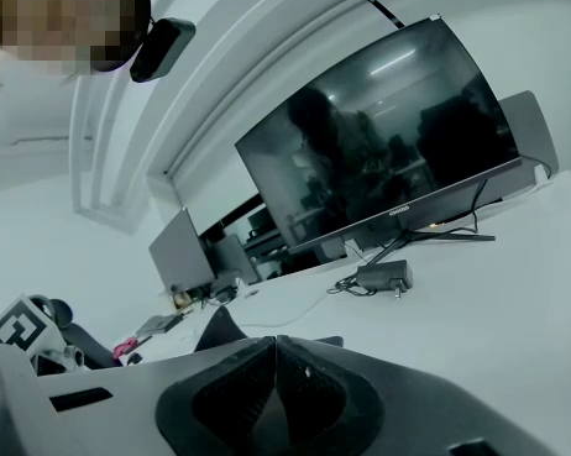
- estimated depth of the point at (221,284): 90.2 centimetres
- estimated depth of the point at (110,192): 139.9 centimetres
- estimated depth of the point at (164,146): 106.8 centimetres
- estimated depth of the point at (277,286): 63.6 centimetres
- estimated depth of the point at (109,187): 134.7 centimetres
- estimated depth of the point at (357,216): 41.6 centimetres
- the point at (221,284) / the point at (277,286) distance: 41.2 centimetres
